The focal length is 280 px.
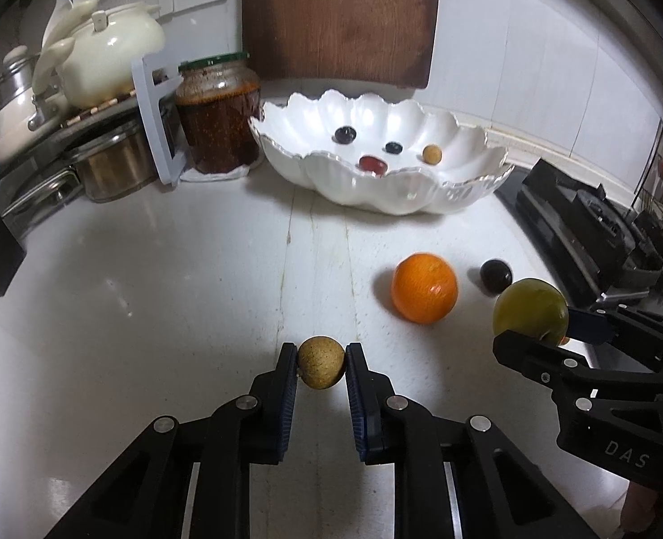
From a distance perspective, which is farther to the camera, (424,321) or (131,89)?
(131,89)

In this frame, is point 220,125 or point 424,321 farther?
point 220,125

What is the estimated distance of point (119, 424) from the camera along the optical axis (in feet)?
0.37

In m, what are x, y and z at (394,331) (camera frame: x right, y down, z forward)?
(0.041, 0.040, 0.172)

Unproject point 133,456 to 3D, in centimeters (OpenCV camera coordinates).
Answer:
(-4.9, 4.6, 4.3)

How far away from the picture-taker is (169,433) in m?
0.06

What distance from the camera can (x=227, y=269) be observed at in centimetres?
20.2

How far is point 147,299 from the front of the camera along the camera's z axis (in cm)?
17.8

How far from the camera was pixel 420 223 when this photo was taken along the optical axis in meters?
0.25

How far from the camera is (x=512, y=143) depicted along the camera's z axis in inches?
15.97

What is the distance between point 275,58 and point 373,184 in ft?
0.93

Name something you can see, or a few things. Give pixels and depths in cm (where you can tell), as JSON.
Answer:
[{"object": "small tan round fruit", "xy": [321, 362], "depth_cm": 10.6}, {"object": "jar", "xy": [218, 115], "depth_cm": 24.5}, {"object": "wooden board", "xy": [340, 25]}]

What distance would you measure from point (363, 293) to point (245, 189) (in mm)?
181

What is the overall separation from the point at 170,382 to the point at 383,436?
0.14 metres

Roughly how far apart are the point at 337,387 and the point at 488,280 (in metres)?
0.14

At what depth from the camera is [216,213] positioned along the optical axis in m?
0.25

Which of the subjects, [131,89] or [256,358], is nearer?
[256,358]

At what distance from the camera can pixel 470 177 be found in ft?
0.93
